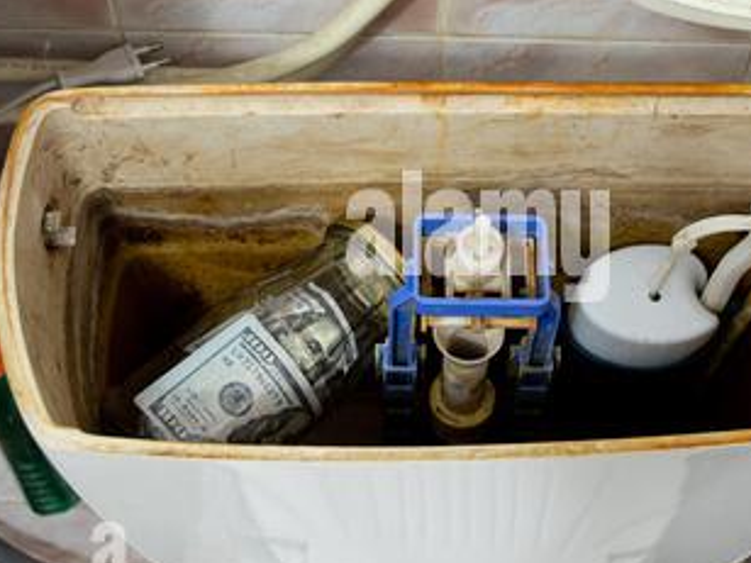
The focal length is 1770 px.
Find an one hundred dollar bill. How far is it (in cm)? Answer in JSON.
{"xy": [232, 391], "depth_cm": 80.1}
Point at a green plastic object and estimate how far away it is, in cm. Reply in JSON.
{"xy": [25, 452], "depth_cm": 91.5}
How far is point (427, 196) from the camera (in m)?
0.842
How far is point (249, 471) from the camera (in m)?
0.703
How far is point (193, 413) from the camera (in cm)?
79.8
